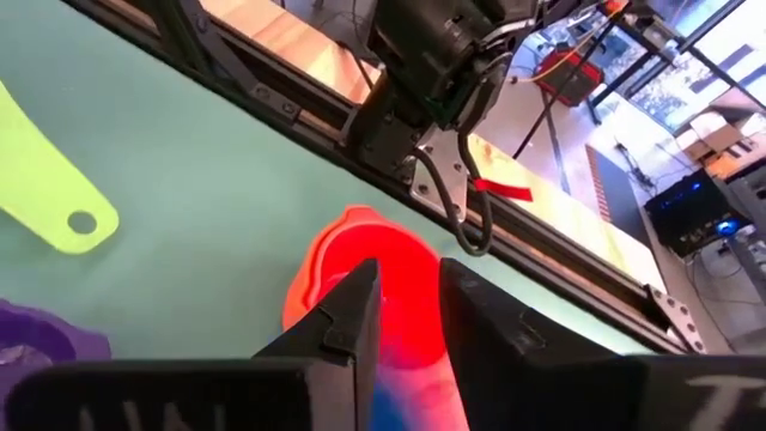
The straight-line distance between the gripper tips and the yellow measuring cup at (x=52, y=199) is 161 mm.
